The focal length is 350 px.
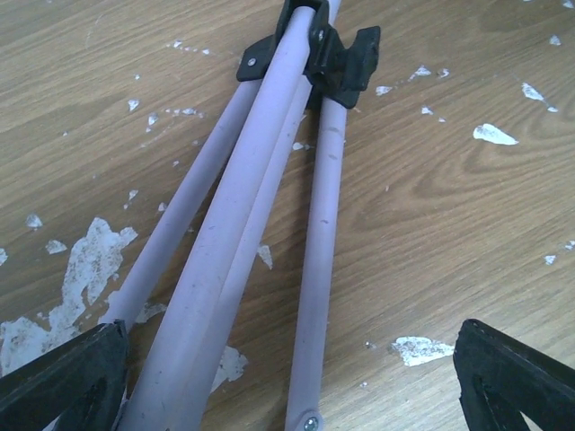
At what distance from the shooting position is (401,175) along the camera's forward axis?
0.598 ft

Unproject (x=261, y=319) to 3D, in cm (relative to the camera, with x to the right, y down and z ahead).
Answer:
(-1.2, 4.8, 16.9)

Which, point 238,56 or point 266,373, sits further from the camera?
point 238,56

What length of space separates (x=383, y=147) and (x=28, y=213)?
19.1 centimetres

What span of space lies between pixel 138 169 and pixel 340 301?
0.412 feet

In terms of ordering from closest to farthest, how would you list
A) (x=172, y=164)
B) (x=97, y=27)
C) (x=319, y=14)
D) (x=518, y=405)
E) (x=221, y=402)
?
(x=518, y=405)
(x=319, y=14)
(x=221, y=402)
(x=172, y=164)
(x=97, y=27)

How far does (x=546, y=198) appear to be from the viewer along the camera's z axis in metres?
0.177

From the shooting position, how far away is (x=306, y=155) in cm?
18.6

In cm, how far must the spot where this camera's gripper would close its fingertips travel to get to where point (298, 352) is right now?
5.4

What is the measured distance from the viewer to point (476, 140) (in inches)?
7.28

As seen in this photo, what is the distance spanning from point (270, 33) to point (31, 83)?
0.141 metres

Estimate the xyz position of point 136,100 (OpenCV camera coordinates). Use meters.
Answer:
(-0.084, -0.067, 0.196)

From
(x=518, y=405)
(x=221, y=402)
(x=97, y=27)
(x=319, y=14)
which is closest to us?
(x=518, y=405)

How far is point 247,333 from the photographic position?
168 mm

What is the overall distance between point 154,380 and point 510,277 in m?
0.164

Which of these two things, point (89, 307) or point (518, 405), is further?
point (89, 307)

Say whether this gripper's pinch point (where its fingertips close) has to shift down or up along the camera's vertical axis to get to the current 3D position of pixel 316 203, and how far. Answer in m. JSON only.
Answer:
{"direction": "up", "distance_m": 0.041}

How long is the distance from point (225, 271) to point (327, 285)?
0.198 feet

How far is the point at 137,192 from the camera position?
185 mm

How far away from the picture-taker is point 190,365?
0.098 m

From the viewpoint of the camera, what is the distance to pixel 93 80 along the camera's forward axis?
0.200m

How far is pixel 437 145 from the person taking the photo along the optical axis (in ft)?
0.607

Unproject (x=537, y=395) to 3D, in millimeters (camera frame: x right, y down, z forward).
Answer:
(47, 33, 65)

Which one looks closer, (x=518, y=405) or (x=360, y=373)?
(x=518, y=405)

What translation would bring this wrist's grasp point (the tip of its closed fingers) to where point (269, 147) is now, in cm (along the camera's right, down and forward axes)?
(-0.7, -5.9, 2.8)

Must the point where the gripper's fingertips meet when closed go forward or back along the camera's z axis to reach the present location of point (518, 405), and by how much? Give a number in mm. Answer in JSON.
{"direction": "back", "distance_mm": 24}
